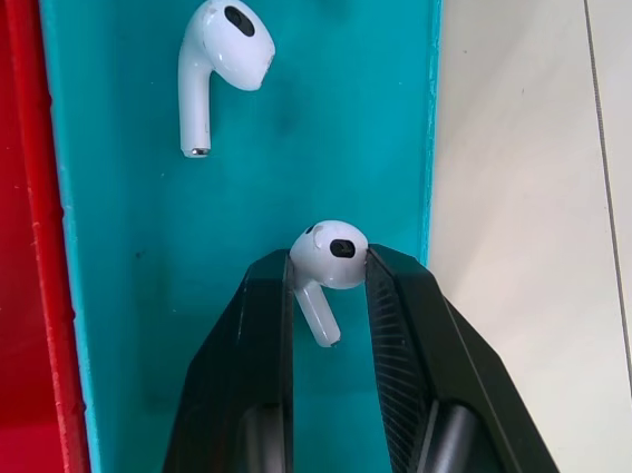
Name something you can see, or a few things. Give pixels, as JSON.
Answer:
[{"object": "blue tray", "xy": [108, 293]}]

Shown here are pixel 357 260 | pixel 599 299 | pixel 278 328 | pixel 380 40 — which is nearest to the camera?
pixel 278 328

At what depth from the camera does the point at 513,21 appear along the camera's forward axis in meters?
0.130

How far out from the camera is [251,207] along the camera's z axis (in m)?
0.121

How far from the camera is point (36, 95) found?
0.243ft

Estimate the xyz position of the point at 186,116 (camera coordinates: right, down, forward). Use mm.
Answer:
(-32, -30, 106)

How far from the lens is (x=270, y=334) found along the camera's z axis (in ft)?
0.216

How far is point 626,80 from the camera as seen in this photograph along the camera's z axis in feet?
0.472

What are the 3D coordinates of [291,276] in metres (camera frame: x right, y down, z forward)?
(-0.005, 0.008, 0.088)

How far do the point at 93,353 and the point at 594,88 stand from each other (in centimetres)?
16.3

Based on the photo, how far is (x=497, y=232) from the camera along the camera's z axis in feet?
0.476

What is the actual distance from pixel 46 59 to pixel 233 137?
49 mm

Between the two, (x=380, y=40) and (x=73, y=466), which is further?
(x=380, y=40)

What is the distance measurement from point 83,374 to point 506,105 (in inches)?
5.34

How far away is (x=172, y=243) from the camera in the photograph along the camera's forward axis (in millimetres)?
118

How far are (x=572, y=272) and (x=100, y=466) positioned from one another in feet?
0.504

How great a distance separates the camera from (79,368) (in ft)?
0.297

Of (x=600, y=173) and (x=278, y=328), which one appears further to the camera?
(x=600, y=173)
